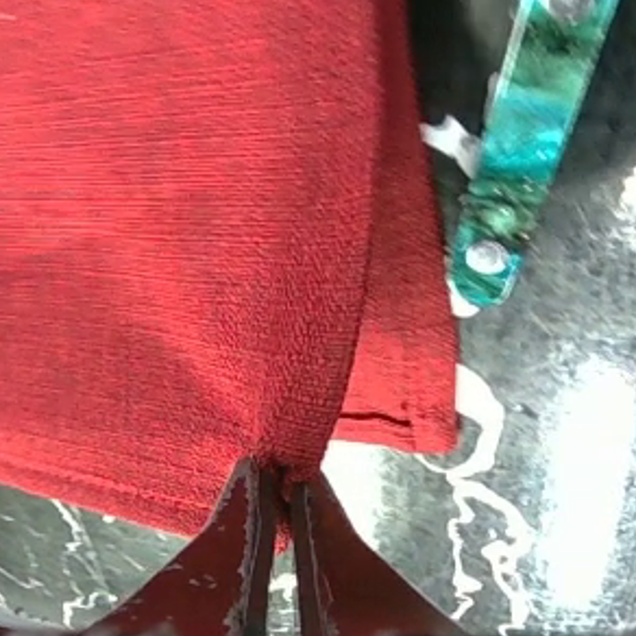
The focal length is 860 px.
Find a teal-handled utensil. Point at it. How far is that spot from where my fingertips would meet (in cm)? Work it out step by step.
Where the fingertips would meet: pixel (283, 480), depth ≈ 14.9 cm
Teal-handled utensil: pixel (543, 81), depth ≈ 12.4 cm
Forward = object depth − fingertip depth = 12.4 − 14.9 = -2.5 cm
Right of the fingertips ≈ 3.8 cm
Down from the fingertips ≈ -6.1 cm
Total distance = √(forward² + right² + down²) = √((-2.5)² + 3.8² + (-6.1)²) = 7.6 cm
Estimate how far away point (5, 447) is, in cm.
21.1
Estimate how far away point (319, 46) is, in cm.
13.4
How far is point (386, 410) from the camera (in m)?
0.184
